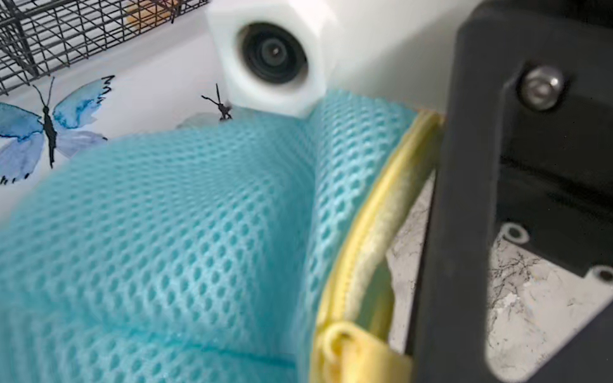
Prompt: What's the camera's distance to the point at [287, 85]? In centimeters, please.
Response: 12.0

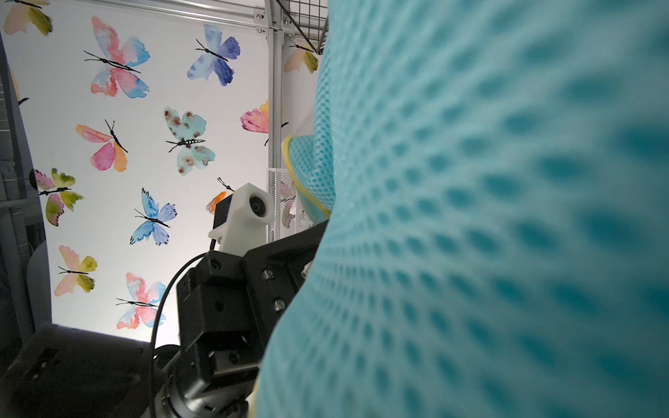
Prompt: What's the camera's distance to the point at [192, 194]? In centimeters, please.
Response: 61.3

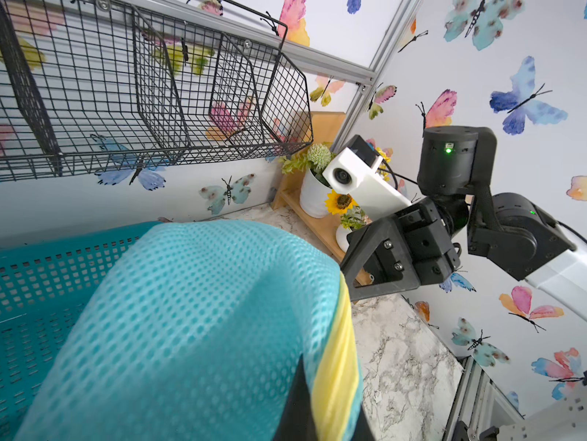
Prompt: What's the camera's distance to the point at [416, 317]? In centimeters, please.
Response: 70.3

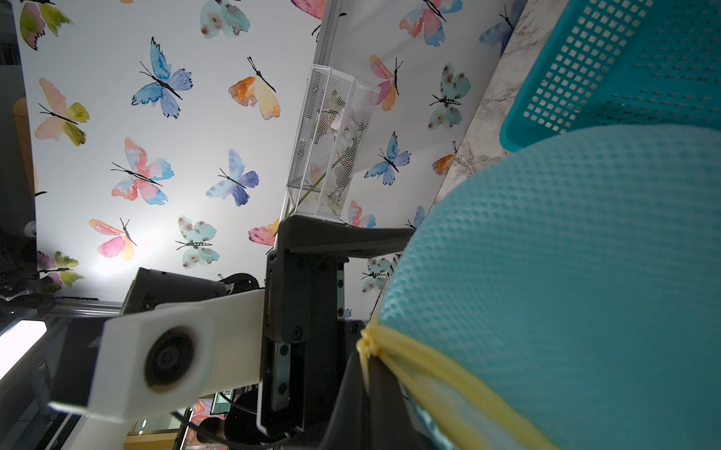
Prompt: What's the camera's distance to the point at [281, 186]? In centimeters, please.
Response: 69.4

